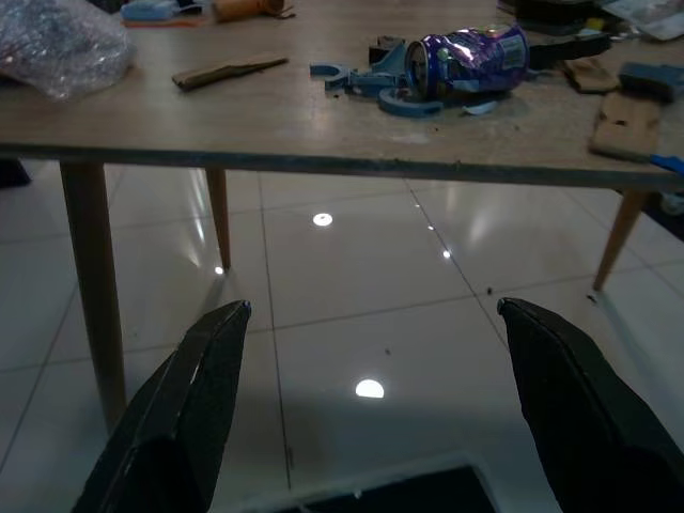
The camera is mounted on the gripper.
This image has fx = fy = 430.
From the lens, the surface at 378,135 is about 16 inches away.
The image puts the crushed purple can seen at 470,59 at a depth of 16 inches.
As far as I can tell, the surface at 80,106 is 18 inches from the camera.
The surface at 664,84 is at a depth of 16 inches.
